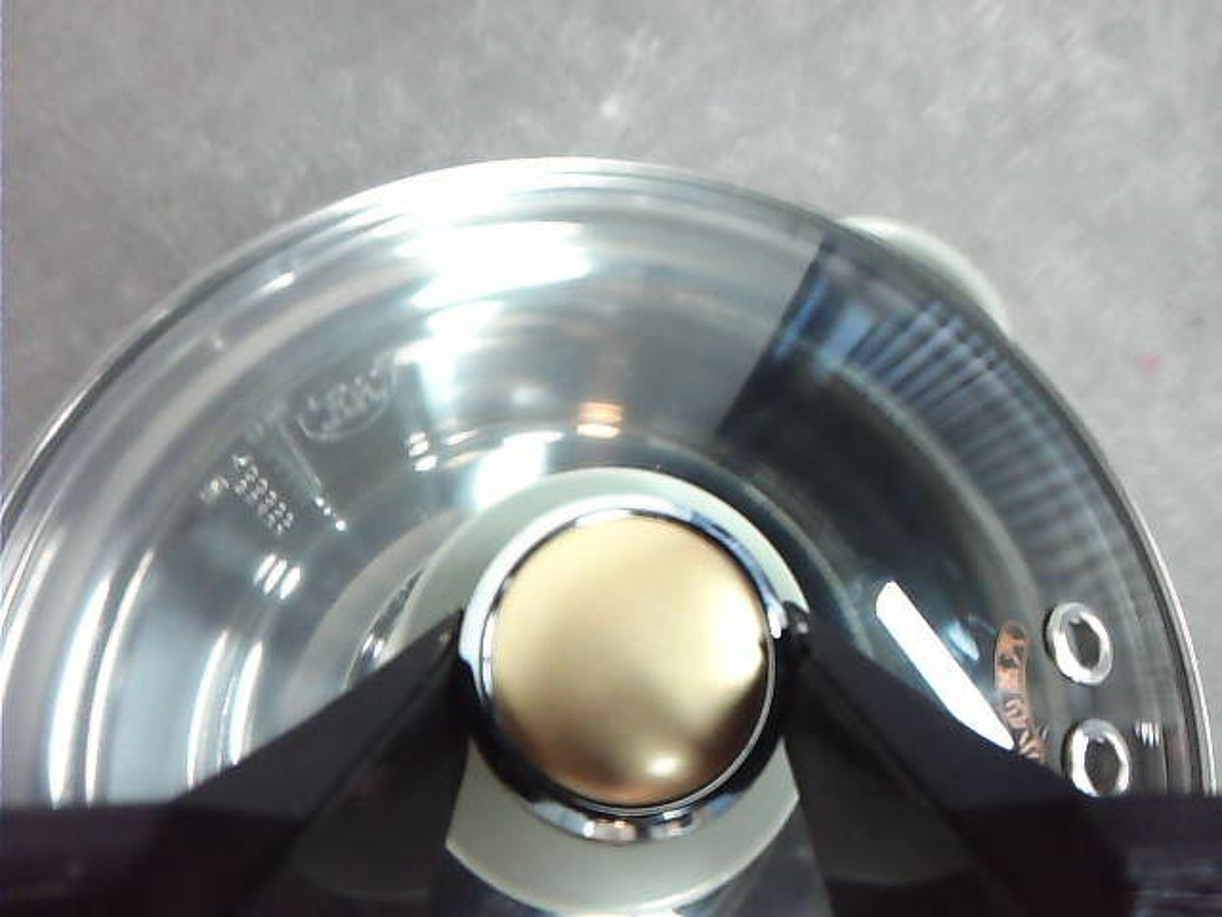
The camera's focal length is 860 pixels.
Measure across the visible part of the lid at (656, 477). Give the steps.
Actual size ≈ 23.8 cm
Endpoints: (17, 486), (1108, 472)
Size in pixels = √((1108 - 17)² + (486 - 472)²) = 1091 px
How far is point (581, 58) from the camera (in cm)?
41.4
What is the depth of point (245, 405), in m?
0.20
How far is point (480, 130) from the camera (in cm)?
39.1
